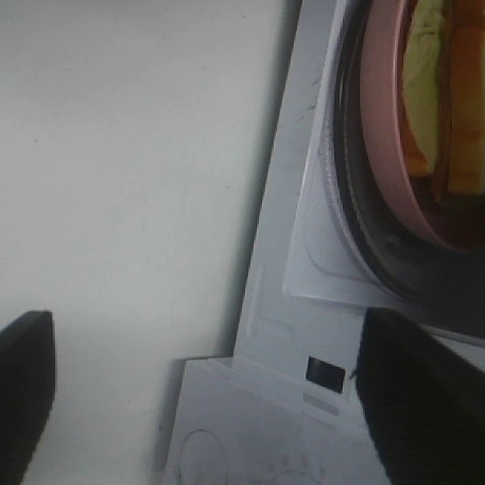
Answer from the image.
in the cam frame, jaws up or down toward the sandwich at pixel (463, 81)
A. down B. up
B
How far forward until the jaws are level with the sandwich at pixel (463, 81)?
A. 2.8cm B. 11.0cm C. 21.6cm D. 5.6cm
C
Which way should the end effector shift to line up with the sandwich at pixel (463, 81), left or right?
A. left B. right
B
